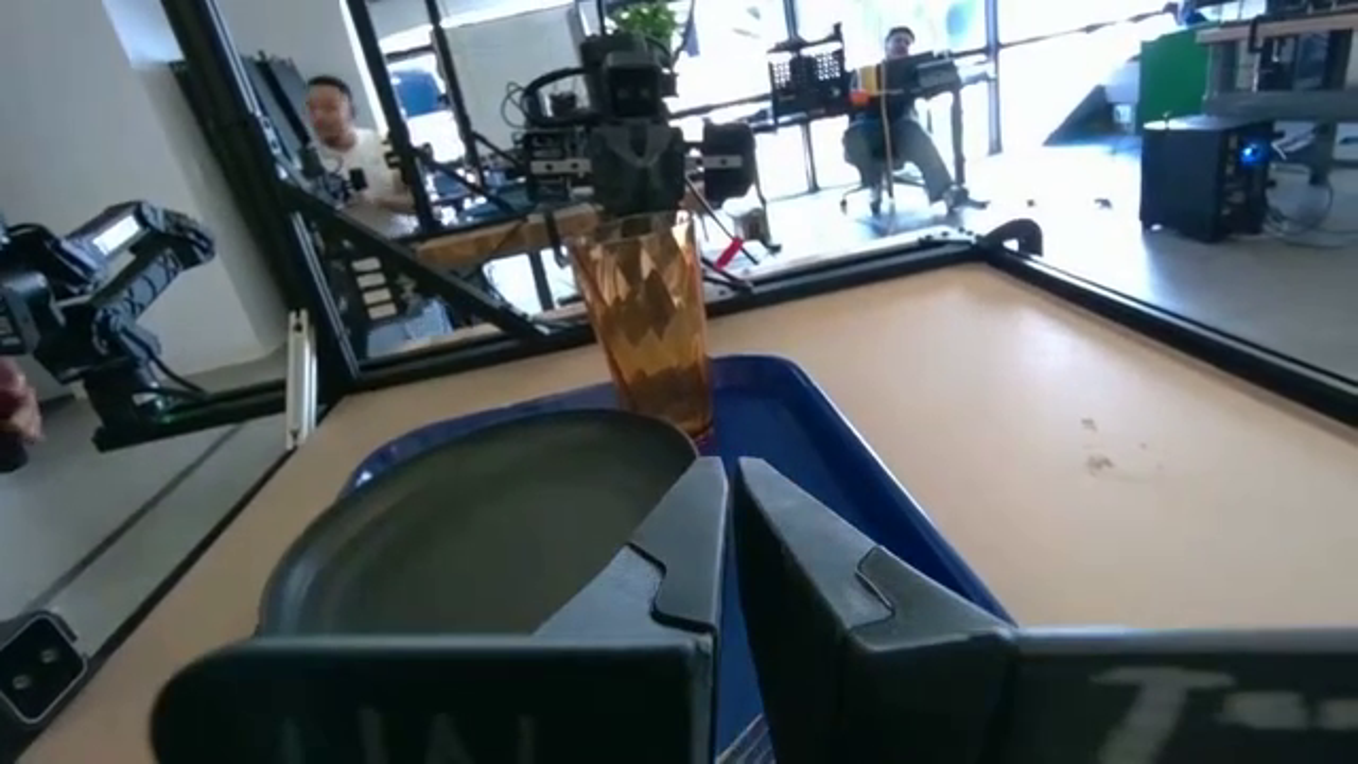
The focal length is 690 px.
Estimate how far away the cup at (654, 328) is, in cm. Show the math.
Physical span ~ 7.5 cm
Opposite edges: (598, 335), (705, 322)
Span in the image = sqrt((705 - 598)**2 + (335 - 322)**2) = 108 px
Depth = focal length * physical span / span in the image = 690 * 7.5 / 108 = 47.9 cm
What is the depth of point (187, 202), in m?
3.879
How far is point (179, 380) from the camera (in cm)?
81.6
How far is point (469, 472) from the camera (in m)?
0.494
